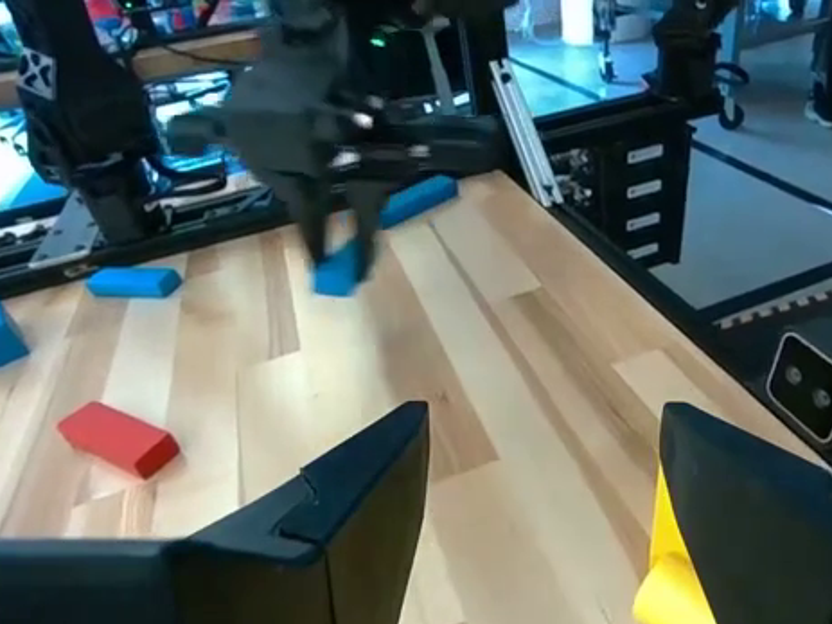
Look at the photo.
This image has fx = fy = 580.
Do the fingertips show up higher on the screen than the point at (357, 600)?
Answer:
Yes.
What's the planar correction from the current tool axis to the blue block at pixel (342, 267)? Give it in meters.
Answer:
Go 0.10 meters to the left and 0.03 meters down.
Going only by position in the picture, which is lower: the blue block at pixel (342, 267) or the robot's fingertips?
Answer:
In the picture, the robot's fingertips appear lower than the blue block at pixel (342, 267).
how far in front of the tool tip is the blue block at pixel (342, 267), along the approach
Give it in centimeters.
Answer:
24 centimeters in the pointing direction.
